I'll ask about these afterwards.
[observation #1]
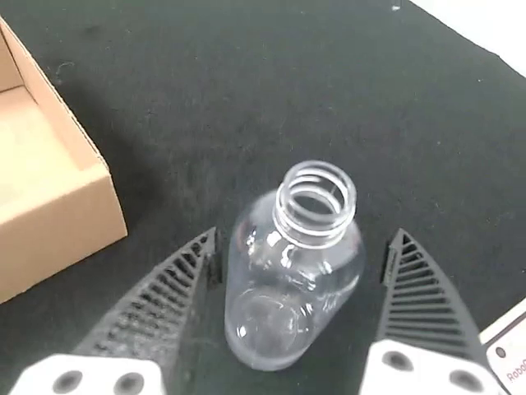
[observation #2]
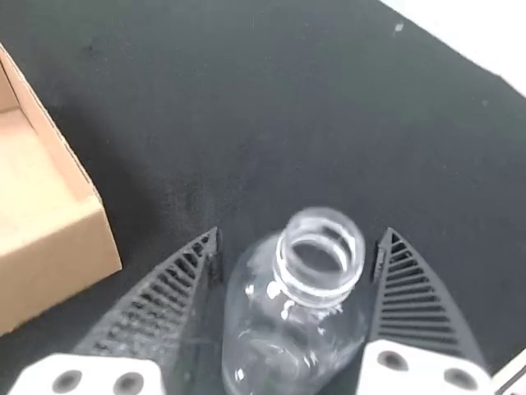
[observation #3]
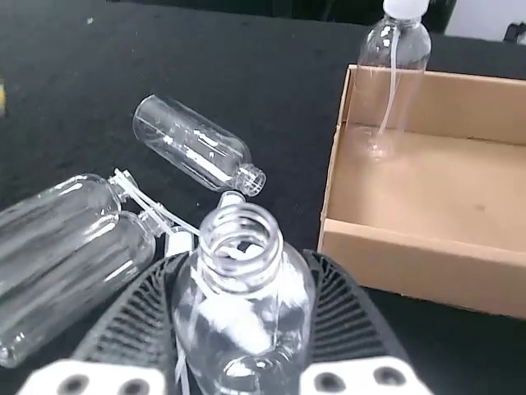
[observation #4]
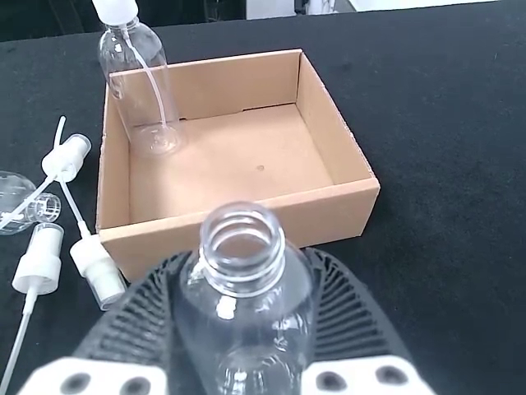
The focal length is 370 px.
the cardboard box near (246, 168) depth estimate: 0.270 m
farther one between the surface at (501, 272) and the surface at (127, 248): The surface at (501, 272)
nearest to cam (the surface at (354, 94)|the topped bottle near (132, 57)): The topped bottle near (132, 57)
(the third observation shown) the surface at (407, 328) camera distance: 0.197 m
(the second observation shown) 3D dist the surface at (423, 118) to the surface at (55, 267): 0.262 m
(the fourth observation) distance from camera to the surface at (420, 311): 0.210 m
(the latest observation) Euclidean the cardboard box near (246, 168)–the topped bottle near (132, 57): 0.103 m
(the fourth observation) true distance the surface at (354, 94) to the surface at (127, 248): 0.223 m
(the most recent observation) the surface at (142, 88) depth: 0.243 m
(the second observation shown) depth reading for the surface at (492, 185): 0.250 m
